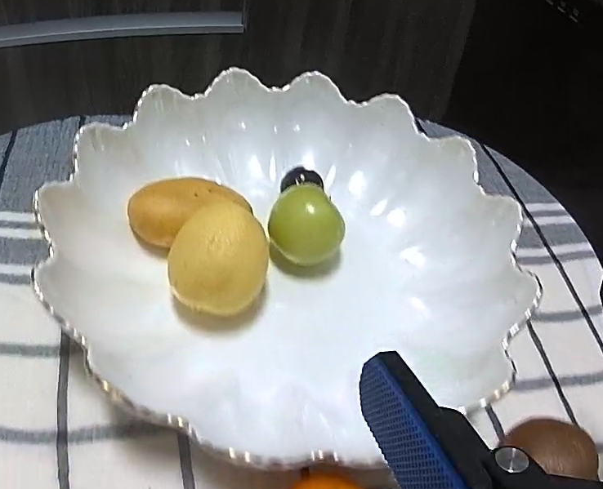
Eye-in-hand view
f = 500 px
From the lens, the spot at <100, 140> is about 29 cm away.
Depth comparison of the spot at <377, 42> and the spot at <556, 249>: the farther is the spot at <377, 42>.
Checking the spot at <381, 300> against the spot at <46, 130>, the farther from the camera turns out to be the spot at <46, 130>.
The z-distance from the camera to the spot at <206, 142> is 35 cm.
